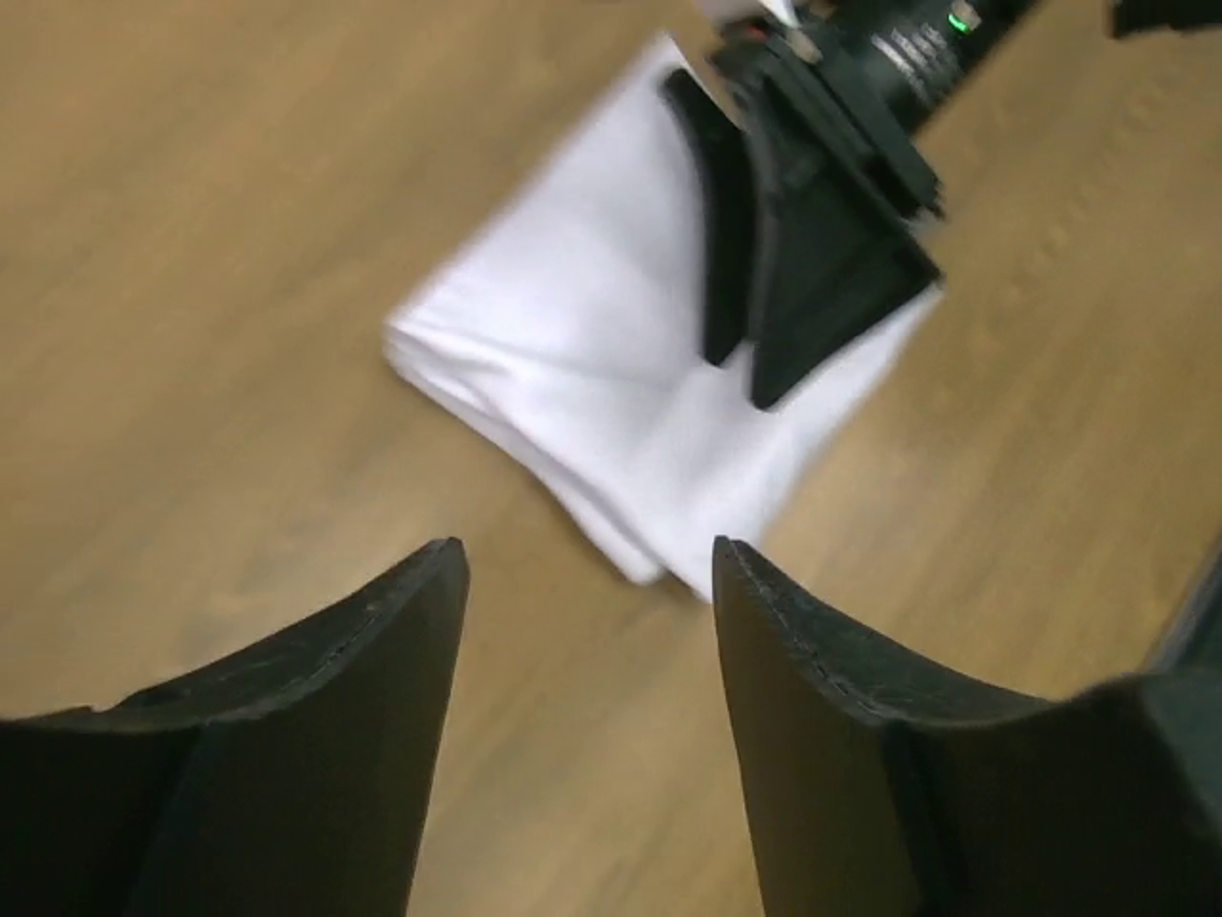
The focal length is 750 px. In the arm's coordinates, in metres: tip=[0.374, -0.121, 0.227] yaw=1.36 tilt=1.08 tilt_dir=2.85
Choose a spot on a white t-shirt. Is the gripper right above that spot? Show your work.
White t-shirt: at (575, 383)
Where the gripper would land: (542, 582)
Offset right in the picture ≈ 0.012 m
Offset up in the picture ≈ 0.088 m
Picture right, in the arm's axes = (cos(yaw), sin(yaw)) = (cos(1.36), sin(1.36)) = (0.209, 0.978)
Picture up, in the arm's axes = (-sin(yaw), cos(yaw)) = (-0.978, 0.209)
Move = offset right × picture right + offset up × picture up = 0.012 × (0.209, 0.978) + 0.088 × (-0.978, 0.209) = (-0.084, 0.030) m
Target = tip + move = (0.374, -0.121) + (-0.084, 0.030) = (0.290, -0.091) m
Distance to move = √((-0.084)² + 0.030²) = 0.089 m
Lined up (within 0.02 m)? 0.089 ≥ 0.02, so no
